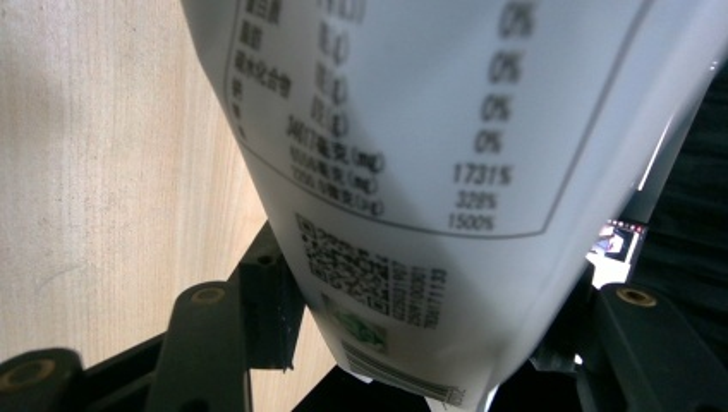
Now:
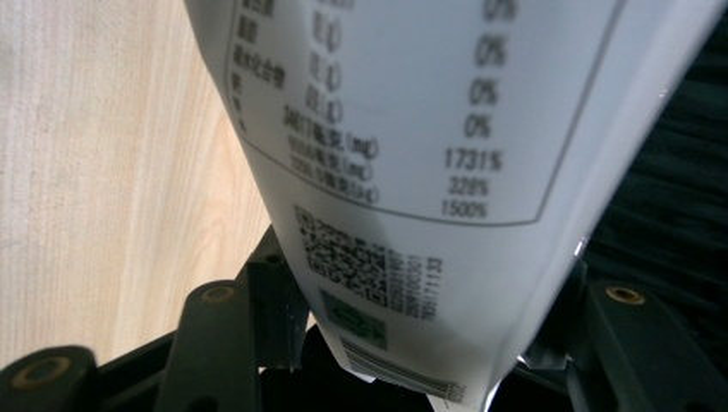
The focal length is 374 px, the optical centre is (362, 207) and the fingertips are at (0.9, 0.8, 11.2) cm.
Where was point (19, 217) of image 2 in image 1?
[77, 241]
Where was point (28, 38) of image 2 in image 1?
[74, 72]
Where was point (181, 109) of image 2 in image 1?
[215, 127]
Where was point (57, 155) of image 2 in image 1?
[106, 180]
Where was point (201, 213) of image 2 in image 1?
[243, 229]
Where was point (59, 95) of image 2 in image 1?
[104, 123]
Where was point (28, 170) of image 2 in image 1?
[82, 196]
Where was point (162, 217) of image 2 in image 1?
[206, 234]
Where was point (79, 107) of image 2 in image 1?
[123, 133]
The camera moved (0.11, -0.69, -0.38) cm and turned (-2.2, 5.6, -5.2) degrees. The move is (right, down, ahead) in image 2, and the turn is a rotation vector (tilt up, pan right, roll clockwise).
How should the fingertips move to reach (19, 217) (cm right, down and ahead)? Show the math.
Match in image 1: (77, 241)
Lens distortion: small
Without the rotation = (77, 241) rotated by (2.2, -5.6, 5.2) degrees = (13, 199)
Shift in y = 199 - 217 = -18 px
Pixels from centre = 199 - 207 = -8 px
Depth = (focal length * move down - pixels from centre * move ahead) / shift = (374 * (-0.69) - (-8) * (-0.38)) / (-18) = (-258.06 - 3.04) / (-18) = -261.1 / (-18) = 14.5 cm
Right of the camera = (x - centre x) * depth / focal length = (19 - 362) * 14.5 / 374 = -13.3 cm
Down from the camera = (y - centre y) * depth / focal length = (217 - 207) * 14.5 / 374 = 0.4 cm
From the fingertips = (right, down, depth) - fingertips = (-13.3, 0.4, 14.5) - (0.9, 0.8, 11.2) = (-14.2, -0.4, 3.3) cm
If I closed now, would that point be between the fingertips? no
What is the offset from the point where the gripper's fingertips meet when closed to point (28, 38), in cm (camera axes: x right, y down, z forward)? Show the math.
Match in image 1: (74, 72)
Lens distortion: small
Without the rotation = (74, 72) rotated by (2.2, -5.6, 5.2) degrees = (21, 13)
Shift in y = 13 - 38 = -25 px
Pixels from centre = 13 - 207 = -194 px
Depth = (focal length * move down - pixels from centre * move ahead) / shift = (374 * (-0.69) - (-194) * (-0.38)) / (-25) = (-258.06 - 73.72) / (-25) = -331.78 / (-25) = 13.3 cm
Right of the camera = (x - centre x) * depth / focal length = (28 - 362) * 13.3 / 374 = -11.9 cm
Down from the camera = (y - centre y) * depth / focal length = (38 - 207) * 13.3 / 374 = -6.0 cm
From the fingertips = (right, down, depth) - fingertips = (-11.9, -6.0, 13.3) - (0.9, 0.8, 11.2) = (-12.8, -6.8, 2.1) cm
If I closed now, would that point be between the fingertips? no
